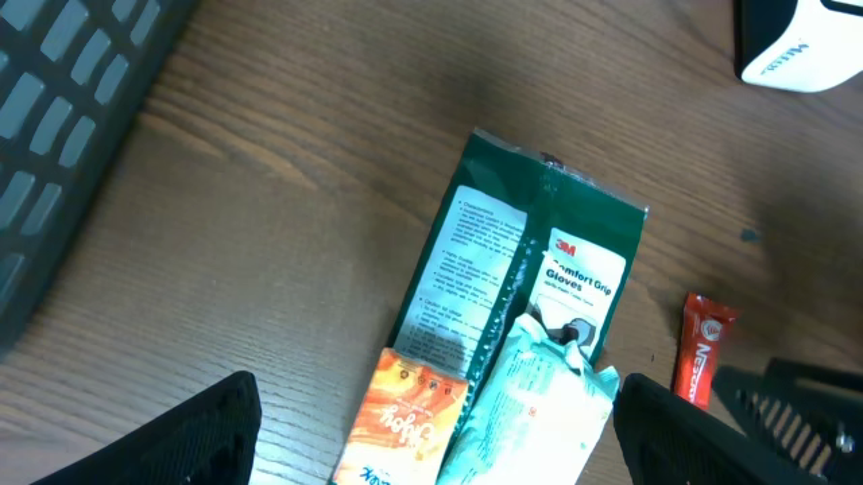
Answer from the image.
Question: Drawing a vertical divider line midway between the red packet @ (708, 317) and the pale green wipes packet @ (541, 412), which side of it is the red packet @ (708, 317) on, right or left? Return JSON.
Answer: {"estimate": "right"}

Question: Would moving the gripper rightward in the image take it from the pale green wipes packet @ (541, 412) toward the red packet @ (708, 317)? Return JSON.
Answer: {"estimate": "yes"}

